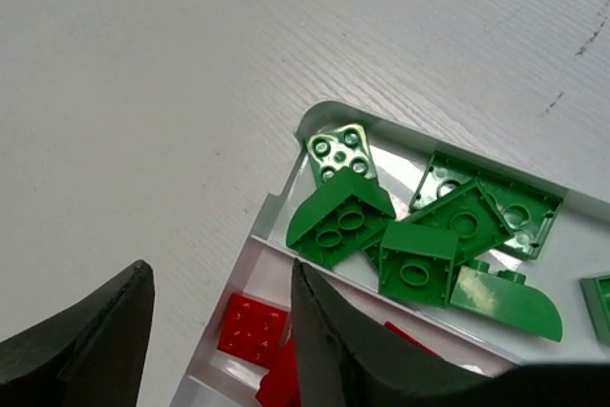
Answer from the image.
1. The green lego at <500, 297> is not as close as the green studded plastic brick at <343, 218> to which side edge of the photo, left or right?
Left
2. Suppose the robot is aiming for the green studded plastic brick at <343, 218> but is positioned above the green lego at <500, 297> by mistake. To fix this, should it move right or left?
Left
